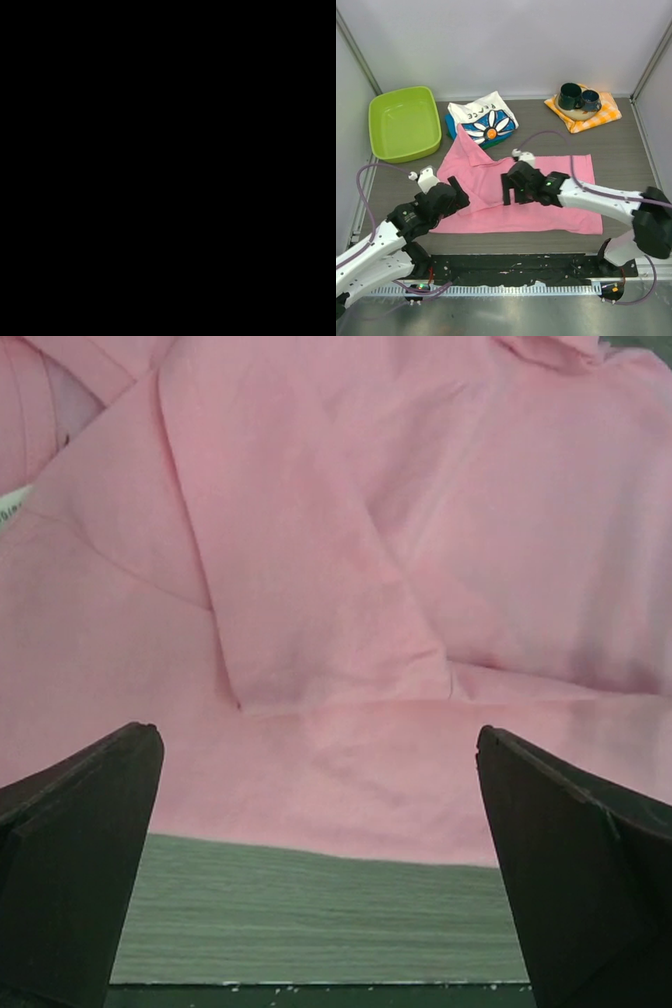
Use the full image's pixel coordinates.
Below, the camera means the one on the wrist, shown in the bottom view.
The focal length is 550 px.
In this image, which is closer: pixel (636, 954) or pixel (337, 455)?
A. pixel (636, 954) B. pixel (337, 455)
A
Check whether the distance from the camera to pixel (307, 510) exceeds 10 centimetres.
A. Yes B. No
A
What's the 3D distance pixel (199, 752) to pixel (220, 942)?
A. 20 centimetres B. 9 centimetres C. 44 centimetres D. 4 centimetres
B
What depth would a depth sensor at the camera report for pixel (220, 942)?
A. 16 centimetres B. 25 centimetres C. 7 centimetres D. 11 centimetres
B
